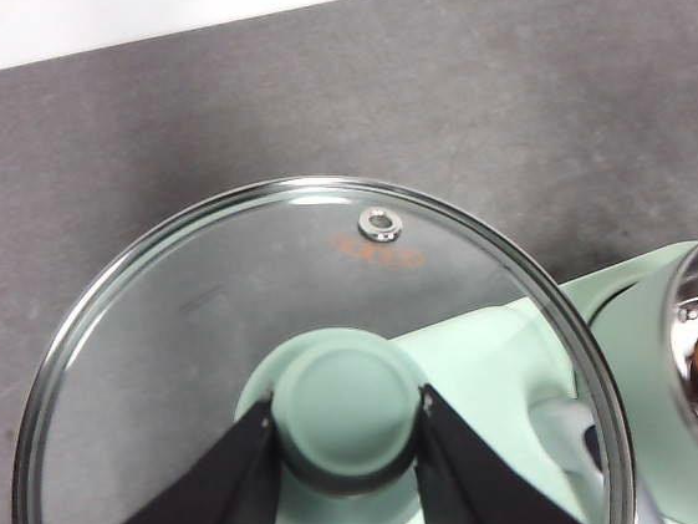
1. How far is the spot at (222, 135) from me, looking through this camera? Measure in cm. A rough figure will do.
Approx. 45 cm.
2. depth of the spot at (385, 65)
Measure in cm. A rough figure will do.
Approx. 49 cm.
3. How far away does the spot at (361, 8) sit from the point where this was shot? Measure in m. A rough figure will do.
Approx. 0.51 m.
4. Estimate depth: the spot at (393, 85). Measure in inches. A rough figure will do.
Approx. 19 in.
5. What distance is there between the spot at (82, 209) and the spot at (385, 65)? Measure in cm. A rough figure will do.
Approx. 27 cm.
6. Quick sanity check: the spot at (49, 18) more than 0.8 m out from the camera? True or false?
False.
